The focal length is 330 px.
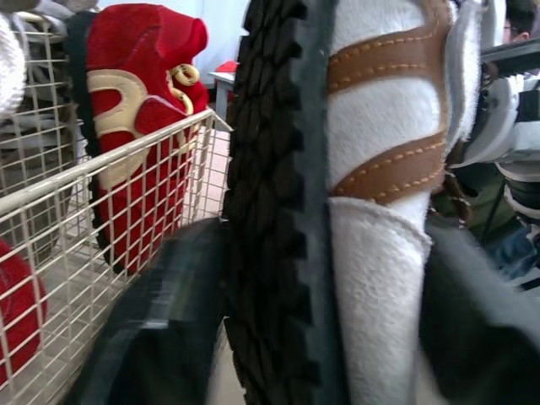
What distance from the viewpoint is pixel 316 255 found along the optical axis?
6.0 centimetres

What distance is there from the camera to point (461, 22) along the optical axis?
0.068 metres

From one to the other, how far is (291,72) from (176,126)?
0.136 meters

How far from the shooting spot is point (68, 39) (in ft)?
0.575

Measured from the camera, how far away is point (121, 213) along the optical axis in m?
0.202

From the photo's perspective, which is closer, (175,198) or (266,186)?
(266,186)

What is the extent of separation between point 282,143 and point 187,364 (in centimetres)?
4.7

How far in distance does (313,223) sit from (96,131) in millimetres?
174

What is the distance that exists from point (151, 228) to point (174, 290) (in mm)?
175

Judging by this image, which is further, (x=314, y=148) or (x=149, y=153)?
(x=149, y=153)

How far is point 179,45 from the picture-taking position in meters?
0.182

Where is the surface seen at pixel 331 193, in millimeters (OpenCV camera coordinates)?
(11, -1, 63)

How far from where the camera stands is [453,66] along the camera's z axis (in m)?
0.067

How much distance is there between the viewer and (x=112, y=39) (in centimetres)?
17.6

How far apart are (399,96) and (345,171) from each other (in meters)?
0.017

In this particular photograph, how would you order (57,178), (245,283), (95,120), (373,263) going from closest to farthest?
(373,263) → (245,283) → (57,178) → (95,120)

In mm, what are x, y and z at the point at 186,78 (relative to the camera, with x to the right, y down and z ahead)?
(-55, -78, 214)

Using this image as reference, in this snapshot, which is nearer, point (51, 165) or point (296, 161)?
point (296, 161)

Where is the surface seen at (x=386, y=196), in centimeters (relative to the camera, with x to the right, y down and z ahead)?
(2.1, -0.1, 6.1)

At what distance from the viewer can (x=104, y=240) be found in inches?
8.35

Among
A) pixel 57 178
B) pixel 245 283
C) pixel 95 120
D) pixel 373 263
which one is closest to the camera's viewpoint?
pixel 373 263

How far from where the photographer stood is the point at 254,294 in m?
0.077

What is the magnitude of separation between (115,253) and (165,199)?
0.048 metres
